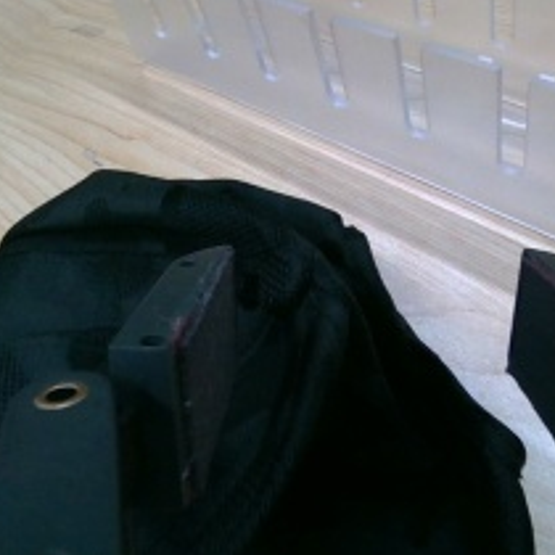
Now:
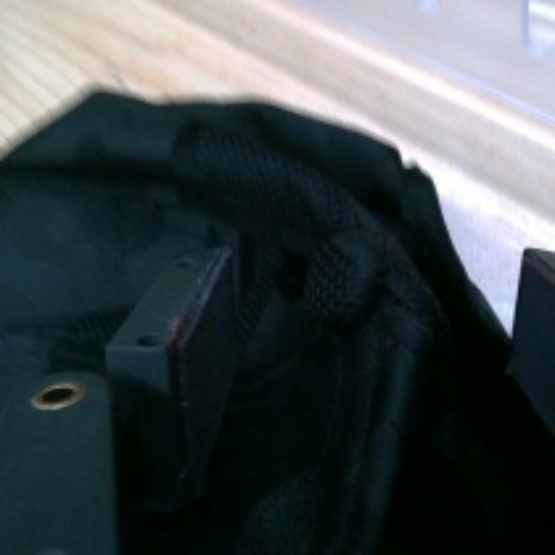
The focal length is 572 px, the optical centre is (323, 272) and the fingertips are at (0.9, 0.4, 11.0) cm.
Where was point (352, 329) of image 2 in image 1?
[291, 312]
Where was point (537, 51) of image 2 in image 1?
[417, 133]
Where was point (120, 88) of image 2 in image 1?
[102, 167]
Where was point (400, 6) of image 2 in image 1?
[319, 103]
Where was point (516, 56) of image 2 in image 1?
[405, 138]
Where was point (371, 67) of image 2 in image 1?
[301, 148]
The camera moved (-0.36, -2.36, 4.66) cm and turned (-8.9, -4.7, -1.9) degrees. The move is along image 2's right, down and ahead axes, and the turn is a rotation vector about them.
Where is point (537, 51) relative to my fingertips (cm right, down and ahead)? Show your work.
Same point in image 1: (417, 133)
Lens distortion: small
Corrected for the turn = (417, 133) rotated by (8.9, 4.7, 1.9) degrees = (479, 35)
Parallax in x = 479 − 537 = -58 px
Pixels from centre = 479 − 323 = 156 px
Depth = (focal length × move right − pixels from centre × move ahead) ÷ parallax = (572 × (-0.36) − 156 × 4.66) ÷ (-58) = (-205.92 − 726.96) ÷ (-58) = -932.88 ÷ (-58) = 16.1 cm
Right of the camera = (x − centre x) × depth ÷ focal length = (537 − 323) × 16.1 ÷ 572 = 6.0 cm
Down from the camera = (y − centre y) × depth ÷ focal length = (51 − 272) × 16.1 ÷ 572 = -6.2 cm
From the fingertips = (right, down, depth) − fingertips = (6.0, -6.2, 16.1) − (0.9, 0.4, 11.0) = (5.1, -6.6, 5.1) cm
Would the fingertips close on that exact spot? no
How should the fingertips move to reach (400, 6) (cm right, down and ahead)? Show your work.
Same point in image 1: (319, 103)
Lens distortion: small
Corrected for the turn = (319, 103) rotated by (8.9, 4.7, 1.9) degrees = (375, 1)
Parallax in x = 375 − 400 = -25 px
Pixels from centre = 375 − 323 = 52 px
Depth = (focal length × move right − pixels from centre × move ahead) ÷ parallax = (572 × (-0.36) − 52 × 4.66) ÷ (-25) = (-205.92 − 242.32) ÷ (-25) = -448.24 ÷ (-25) = 17.9 cm
Right of the camera = (x − centre x) × depth ÷ focal length = (400 − 323) × 17.9 ÷ 572 = 2.4 cm
Down from the camera = (y − centre y) × depth ÷ focal length = (6 − 272) × 17.9 ÷ 572 = -8.3 cm
From the fingertips = (right, down, depth) − fingertips = (2.4, -8.3, 17.9) − (0.9, 0.4, 11.0) = (1.5, -8.7, 6.9) cm
Would the fingertips close on that exact spot? no
